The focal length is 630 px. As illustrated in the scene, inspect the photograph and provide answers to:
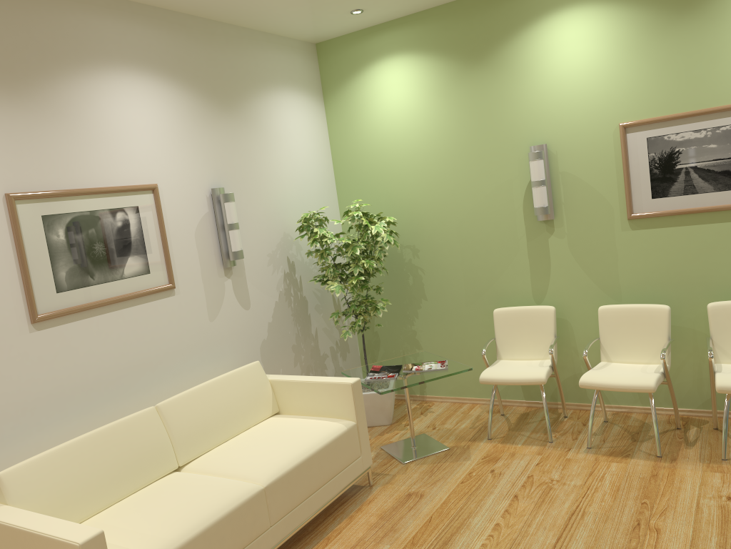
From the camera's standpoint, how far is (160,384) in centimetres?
409

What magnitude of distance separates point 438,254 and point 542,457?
76.2 inches

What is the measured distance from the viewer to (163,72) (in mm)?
4255

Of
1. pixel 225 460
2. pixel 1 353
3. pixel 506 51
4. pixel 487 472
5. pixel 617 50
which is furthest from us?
pixel 506 51

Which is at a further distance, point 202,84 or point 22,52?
point 202,84

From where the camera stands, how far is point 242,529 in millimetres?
3169

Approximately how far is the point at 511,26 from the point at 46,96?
3.31 m

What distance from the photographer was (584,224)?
4.82m

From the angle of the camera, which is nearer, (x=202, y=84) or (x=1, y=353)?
(x=1, y=353)

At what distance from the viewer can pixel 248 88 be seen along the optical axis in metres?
4.97

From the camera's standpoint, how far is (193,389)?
12.9 feet

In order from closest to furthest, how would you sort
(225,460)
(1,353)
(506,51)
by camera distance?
(1,353) < (225,460) < (506,51)

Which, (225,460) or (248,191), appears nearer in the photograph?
(225,460)

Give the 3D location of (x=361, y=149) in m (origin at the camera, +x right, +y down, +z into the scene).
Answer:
(-0.04, -1.12, 5.71)

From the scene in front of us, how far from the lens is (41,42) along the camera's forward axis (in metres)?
3.53

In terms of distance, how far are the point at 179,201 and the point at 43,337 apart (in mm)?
1301

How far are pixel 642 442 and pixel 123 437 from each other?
131 inches

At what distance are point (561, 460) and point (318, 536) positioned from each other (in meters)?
1.69

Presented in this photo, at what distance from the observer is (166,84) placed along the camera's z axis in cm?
427

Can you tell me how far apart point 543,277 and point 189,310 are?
108 inches

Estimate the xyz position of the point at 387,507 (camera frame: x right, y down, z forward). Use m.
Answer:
(0.14, 1.44, 3.91)

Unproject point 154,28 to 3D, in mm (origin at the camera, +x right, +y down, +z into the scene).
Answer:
(-1403, -1636, 4211)

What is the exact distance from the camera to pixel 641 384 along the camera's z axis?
13.3 feet
